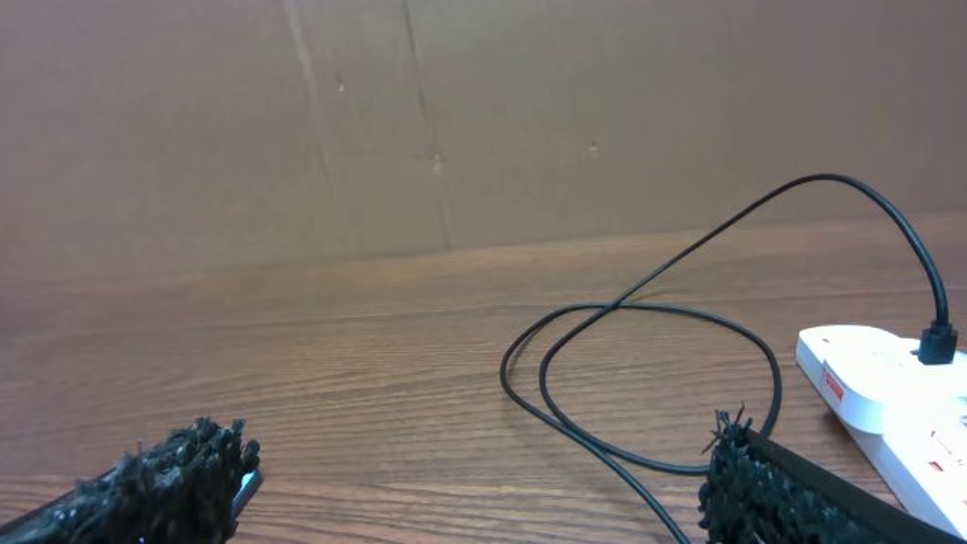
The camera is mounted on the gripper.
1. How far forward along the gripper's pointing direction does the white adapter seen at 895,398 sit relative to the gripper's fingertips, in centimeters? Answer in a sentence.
Along the tool axis, the white adapter seen at 895,398 sits beyond the tool tip by 13.4 centimeters.
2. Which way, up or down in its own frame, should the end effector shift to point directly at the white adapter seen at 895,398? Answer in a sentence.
For pointing at the white adapter seen at 895,398, the required vertical shift in the end effector's frame is down.
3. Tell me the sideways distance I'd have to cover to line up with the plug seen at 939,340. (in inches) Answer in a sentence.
The off-center distance of the plug seen at 939,340 from the gripper centerline is 9.5 inches to the right.
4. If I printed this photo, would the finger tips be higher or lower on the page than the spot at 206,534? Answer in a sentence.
The finger tips are higher in the photo.
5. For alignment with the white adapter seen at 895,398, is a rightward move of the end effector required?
Yes.
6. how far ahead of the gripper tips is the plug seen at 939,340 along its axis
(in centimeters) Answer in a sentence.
The gripper's remaining advance to be level with the plug seen at 939,340 is 14.8 centimeters.
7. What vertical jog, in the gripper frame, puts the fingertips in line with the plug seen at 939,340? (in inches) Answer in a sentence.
The gripper's vertical error to the plug seen at 939,340, expressed in its own frame, is 2.8 inches down.
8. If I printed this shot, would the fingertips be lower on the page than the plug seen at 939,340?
Yes.
